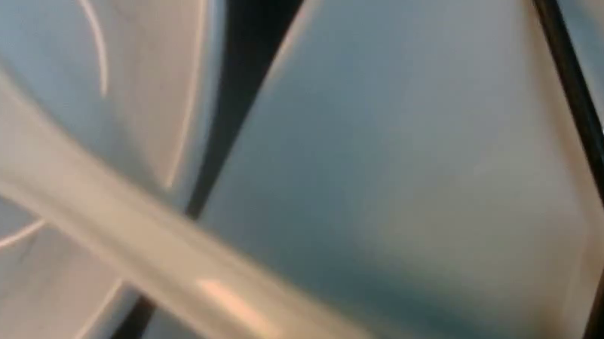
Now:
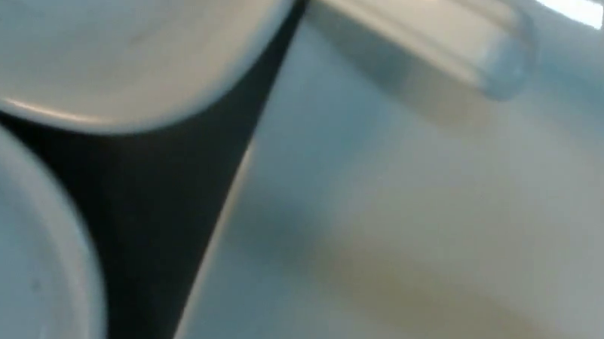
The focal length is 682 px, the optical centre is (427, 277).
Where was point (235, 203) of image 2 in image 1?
out of view
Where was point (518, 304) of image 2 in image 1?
out of view
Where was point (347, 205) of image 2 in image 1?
out of view
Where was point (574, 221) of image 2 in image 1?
out of view
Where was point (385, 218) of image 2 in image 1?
out of view
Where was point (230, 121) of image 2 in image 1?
out of view
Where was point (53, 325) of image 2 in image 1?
out of view
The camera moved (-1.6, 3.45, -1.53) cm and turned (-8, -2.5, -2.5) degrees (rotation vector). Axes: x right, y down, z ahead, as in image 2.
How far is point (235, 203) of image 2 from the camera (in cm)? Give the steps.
Same point in image 1: out of view, so can't triangulate
Depth by eye ≈ 16.7 cm
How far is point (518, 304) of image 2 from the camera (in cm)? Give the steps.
Same point in image 1: out of view, so can't triangulate
Depth by eye ≈ 17.3 cm
